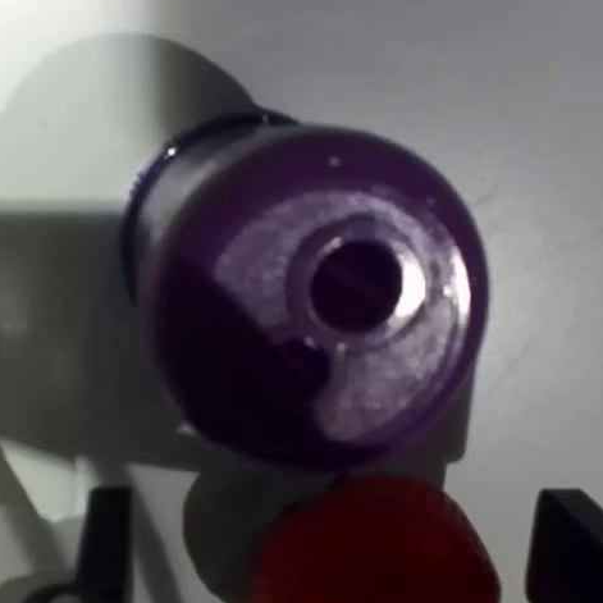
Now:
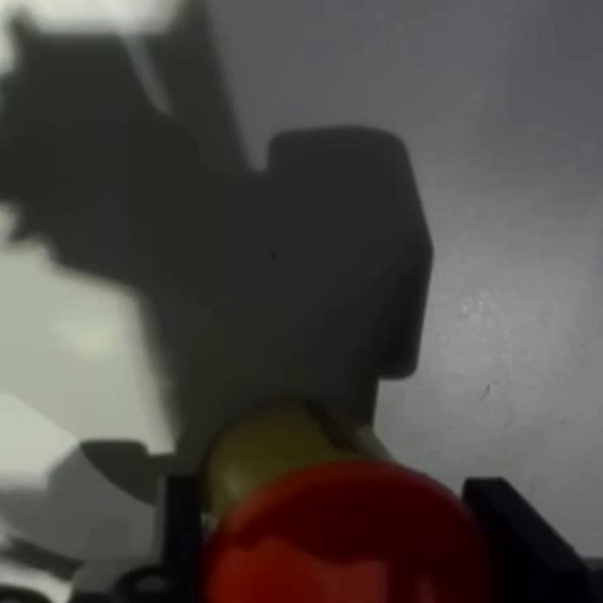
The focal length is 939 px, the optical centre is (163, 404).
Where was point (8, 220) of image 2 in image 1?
out of view
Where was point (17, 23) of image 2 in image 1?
out of view
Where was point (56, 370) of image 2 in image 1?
out of view
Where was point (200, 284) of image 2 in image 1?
out of view
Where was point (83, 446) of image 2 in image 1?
out of view
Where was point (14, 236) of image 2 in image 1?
out of view
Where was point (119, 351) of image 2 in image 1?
out of view
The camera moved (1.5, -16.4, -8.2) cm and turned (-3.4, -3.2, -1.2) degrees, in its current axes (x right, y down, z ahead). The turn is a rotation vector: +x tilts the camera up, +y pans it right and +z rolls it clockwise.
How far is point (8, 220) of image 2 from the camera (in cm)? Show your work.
In image 1: out of view, so can't triangulate
Depth by eye ≈ 18.2 cm
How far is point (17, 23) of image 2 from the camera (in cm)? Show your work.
In image 1: out of view, so can't triangulate
Depth by eye ≈ 16.8 cm
